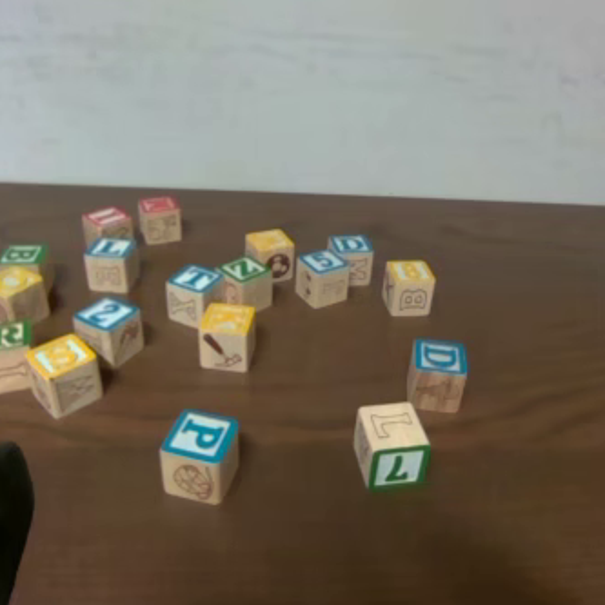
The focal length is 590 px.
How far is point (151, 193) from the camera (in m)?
0.602
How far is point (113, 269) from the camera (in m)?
0.426
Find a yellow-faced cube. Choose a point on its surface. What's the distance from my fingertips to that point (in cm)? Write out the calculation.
Where the fingertips would meet: pixel (321, 499), depth ≈ 9.5 cm
Yellow-faced cube: pixel (64, 360), depth ≈ 32.1 cm
Ahead = object depth - fingertip depth = 32.1 - 9.5 = 22.6 cm
Right of the fingertips ≈ -14.1 cm
Down from the fingertips ≈ 0.8 cm
Distance = sqrt(ahead^2 + right^2 + down^2) = sqrt(22.6^2 + (-14.1)^2 + 0.8^2) = 26.6 cm
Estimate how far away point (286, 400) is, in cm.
35.2
